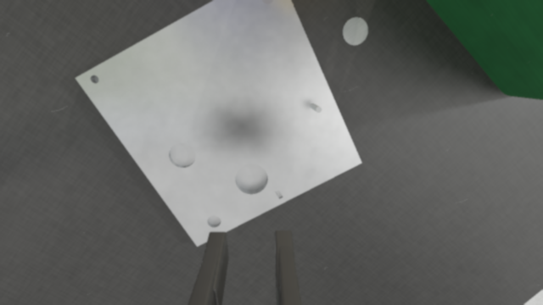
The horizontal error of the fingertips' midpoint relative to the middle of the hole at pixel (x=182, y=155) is 64 millimeters.
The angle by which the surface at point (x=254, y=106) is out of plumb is 90°.
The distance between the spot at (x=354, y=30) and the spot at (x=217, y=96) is 143 millimeters.
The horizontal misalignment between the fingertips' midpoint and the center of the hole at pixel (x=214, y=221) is 75 millimeters.
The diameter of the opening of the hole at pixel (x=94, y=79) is 7 millimeters.
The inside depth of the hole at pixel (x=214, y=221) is 5 millimeters.
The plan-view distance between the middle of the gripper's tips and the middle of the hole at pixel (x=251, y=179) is 19 millimeters.
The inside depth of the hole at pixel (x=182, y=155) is 6 millimeters.
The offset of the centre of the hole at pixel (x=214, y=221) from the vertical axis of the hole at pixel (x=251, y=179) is 62 millimeters.
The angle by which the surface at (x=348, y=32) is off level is 1°.
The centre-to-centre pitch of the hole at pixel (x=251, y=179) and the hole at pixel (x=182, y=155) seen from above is 72 millimeters.
